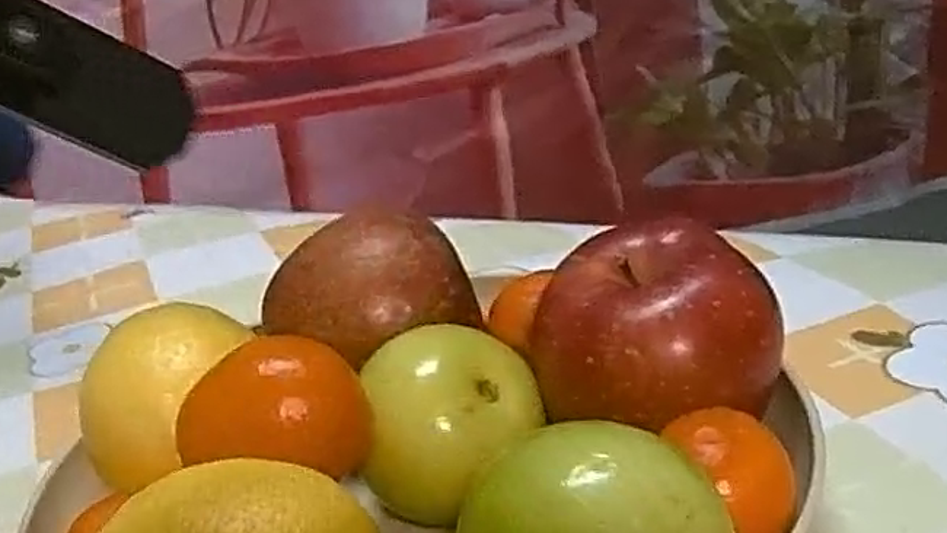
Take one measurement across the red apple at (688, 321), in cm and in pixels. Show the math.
Real size ~ 6.0 cm
Opposite edges: (526, 332), (781, 315)
Apparent size = sqrt((781 - 526)**2 + (332 - 315)**2) = 256 px
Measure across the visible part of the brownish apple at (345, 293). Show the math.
Real size ~ 5.6 cm
Opposite edges: (261, 323), (458, 254)
Apparent size = sqrt((458 - 261)**2 + (323 - 254)**2) = 209 px
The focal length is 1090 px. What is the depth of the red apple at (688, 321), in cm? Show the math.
Distance = focal length * real size / apparent size = 1090 * 6.0 / 256 = 25.5 cm
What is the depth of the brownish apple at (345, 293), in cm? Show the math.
Distance = focal length * real size / apparent size = 1090 * 5.6 / 209 = 29.2 cm
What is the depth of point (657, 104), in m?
1.035
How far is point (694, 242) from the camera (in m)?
0.253
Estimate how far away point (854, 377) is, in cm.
31.4
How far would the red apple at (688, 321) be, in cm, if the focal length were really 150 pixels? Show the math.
Distance = focal length * real size / apparent size = 150 * 6.0 / 256 = 3.5 cm
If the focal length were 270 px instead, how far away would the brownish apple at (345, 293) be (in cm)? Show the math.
Distance = focal length * real size / apparent size = 270 * 5.6 / 209 = 7.2 cm
